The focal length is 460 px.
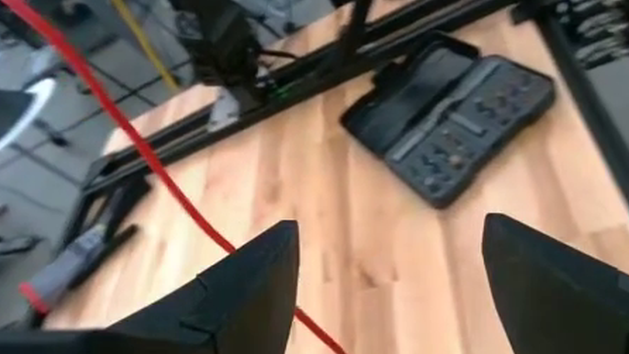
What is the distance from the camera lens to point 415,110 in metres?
0.48

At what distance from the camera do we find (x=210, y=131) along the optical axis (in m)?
0.68

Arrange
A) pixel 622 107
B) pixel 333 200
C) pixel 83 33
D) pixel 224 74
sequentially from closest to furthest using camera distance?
pixel 333 200 < pixel 224 74 < pixel 622 107 < pixel 83 33

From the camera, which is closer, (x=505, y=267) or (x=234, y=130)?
(x=505, y=267)

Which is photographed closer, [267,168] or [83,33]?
[267,168]

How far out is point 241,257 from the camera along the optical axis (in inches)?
3.27

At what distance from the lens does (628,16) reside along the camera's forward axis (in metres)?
0.51

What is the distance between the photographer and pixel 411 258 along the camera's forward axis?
1.303ft

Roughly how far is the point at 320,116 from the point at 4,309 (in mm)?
2617

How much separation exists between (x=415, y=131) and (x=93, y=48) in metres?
3.55

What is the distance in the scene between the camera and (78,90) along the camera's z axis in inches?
149.25

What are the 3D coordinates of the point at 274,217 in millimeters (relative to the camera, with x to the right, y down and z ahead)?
(-45, 46, 529)

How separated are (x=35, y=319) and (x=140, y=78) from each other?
277.1cm

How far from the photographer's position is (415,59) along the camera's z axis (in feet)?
1.75

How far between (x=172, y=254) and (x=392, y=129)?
322 mm

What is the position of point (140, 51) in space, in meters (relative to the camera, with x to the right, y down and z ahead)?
(-1.092, -0.793, 2.942)

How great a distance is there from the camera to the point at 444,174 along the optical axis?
403 millimetres

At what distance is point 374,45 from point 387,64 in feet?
0.22

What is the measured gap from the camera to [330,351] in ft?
1.28

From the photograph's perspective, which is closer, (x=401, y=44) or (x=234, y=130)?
(x=401, y=44)

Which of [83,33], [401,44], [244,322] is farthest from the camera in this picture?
[83,33]

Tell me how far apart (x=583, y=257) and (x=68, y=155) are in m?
3.60

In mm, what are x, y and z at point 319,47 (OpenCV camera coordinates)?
(8, -194, 677)
